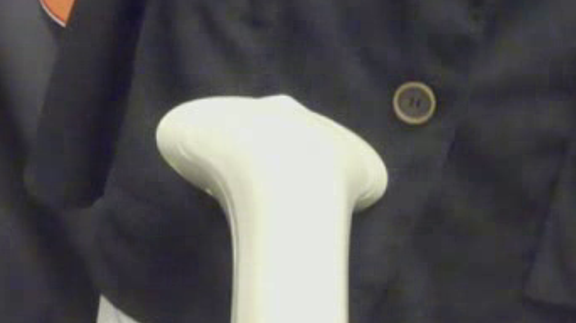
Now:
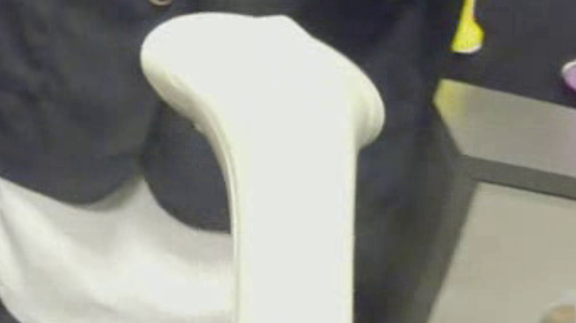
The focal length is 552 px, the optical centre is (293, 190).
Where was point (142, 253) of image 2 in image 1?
out of view
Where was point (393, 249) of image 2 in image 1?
out of view
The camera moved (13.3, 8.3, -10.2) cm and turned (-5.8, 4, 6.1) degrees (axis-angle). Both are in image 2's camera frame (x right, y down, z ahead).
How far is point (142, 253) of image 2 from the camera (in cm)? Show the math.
Same point in image 1: out of view, so can't triangulate
Depth by eye ≈ 45.0 cm
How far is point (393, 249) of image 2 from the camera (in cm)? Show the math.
Same point in image 1: out of view, so can't triangulate
Depth by eye ≈ 45.2 cm
